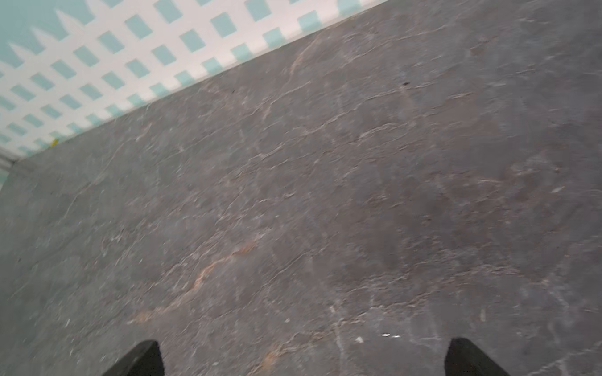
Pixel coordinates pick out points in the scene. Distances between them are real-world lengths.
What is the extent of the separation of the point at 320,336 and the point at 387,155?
0.529ft

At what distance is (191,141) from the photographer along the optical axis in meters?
0.43

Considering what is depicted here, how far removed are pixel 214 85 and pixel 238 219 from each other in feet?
0.77

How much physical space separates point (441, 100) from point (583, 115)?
0.10 m

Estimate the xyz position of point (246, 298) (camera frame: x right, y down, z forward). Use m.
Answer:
(-0.051, 0.097, 0.280)

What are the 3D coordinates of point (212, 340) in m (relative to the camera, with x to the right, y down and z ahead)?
(-0.082, 0.132, 0.276)

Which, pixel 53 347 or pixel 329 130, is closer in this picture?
pixel 329 130

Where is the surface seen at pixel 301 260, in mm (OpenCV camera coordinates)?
(0, 62, 274)

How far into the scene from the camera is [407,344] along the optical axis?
0.687ft

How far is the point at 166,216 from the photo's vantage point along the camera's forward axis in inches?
14.92

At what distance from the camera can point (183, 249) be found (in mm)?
342

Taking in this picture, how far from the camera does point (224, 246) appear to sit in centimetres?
31.9

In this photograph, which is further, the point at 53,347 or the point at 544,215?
the point at 53,347

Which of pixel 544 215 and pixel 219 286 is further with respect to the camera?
pixel 219 286

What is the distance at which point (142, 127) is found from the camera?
50.0 centimetres

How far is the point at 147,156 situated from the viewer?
45.6 cm

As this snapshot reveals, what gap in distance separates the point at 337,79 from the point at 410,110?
0.10 meters

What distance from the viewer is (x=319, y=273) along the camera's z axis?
26.0cm

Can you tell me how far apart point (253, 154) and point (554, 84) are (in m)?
0.29

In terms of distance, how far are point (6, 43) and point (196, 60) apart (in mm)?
298

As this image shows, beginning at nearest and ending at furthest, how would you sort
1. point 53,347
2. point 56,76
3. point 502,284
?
1. point 502,284
2. point 53,347
3. point 56,76

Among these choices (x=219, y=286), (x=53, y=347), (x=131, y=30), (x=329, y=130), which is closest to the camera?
(x=219, y=286)

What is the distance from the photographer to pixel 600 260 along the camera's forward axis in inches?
7.28
